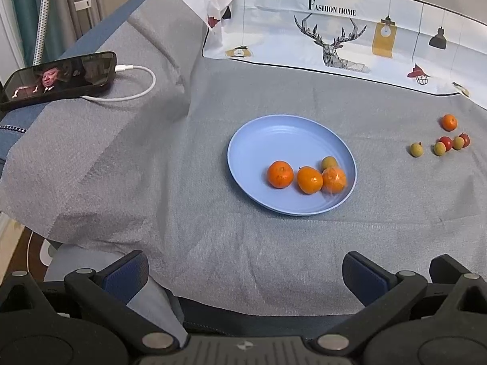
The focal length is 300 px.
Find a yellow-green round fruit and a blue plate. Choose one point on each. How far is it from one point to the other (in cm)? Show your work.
Yellow-green round fruit: pixel (415, 149), depth: about 48.8 cm
Blue plate: pixel (297, 140), depth: about 48.4 cm
Gap in the image plane: about 22.8 cm
Depth gap = 48.8 - 48.4 = 0.4 cm
Total distance = sqrt(gap in the image plane^2 + depth gap^2) = sqrt(22.8^2 + 0.4^2) = 22.8 cm
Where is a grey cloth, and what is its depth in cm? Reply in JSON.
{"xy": [127, 176], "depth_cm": 31.3}
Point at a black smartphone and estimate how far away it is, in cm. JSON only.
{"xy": [82, 75], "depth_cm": 30.1}
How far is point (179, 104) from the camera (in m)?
0.452
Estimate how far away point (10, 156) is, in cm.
22.7
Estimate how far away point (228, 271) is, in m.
0.354
